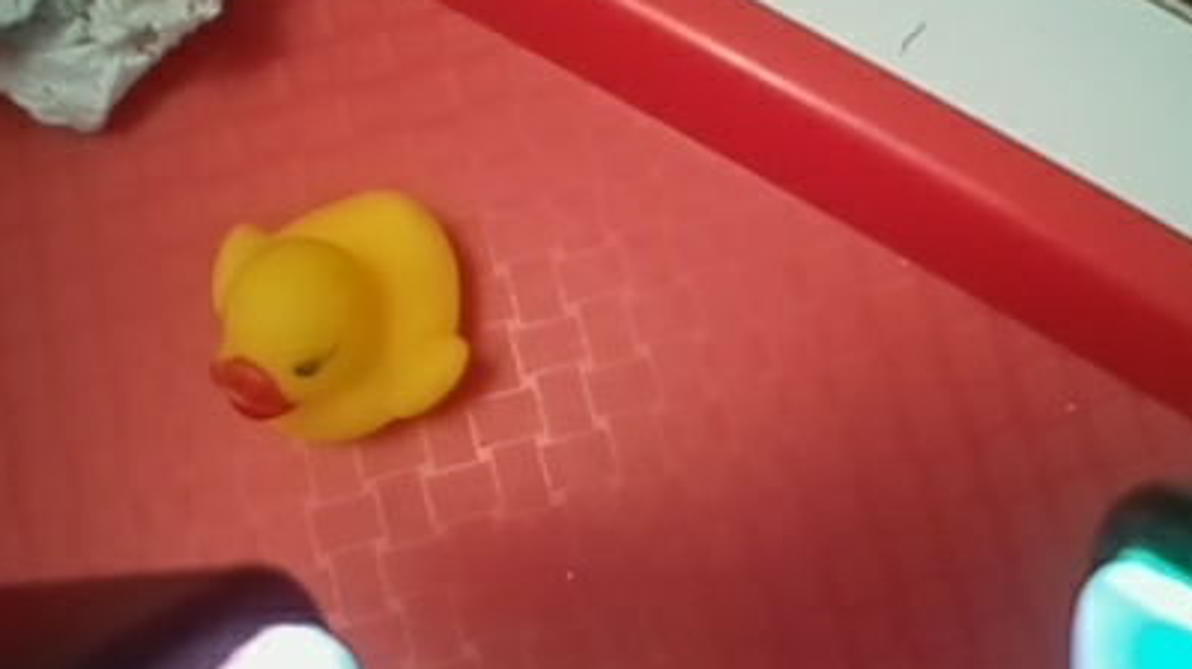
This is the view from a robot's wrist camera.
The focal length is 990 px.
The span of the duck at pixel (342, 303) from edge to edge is 2.8 centimeters.
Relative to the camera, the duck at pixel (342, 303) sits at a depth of 11.4 centimeters.
